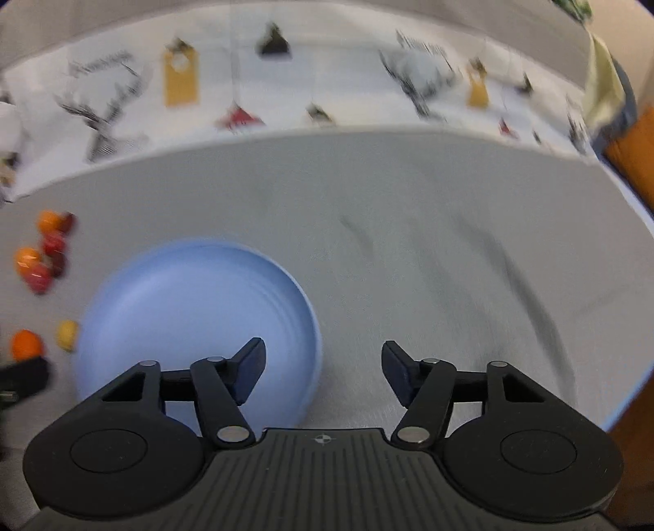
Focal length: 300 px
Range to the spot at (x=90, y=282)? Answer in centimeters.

Somewhere near 24.2 centimeters.

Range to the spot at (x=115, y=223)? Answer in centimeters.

Somewhere near 29.2 centimeters.

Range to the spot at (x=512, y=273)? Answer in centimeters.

Somewhere near 28.2 centimeters.

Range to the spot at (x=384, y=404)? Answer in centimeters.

Somewhere near 20.1 centimeters.

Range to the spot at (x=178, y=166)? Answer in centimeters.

Somewhere near 36.1 centimeters.

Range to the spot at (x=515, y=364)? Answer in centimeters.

Somewhere near 21.9 centimeters.

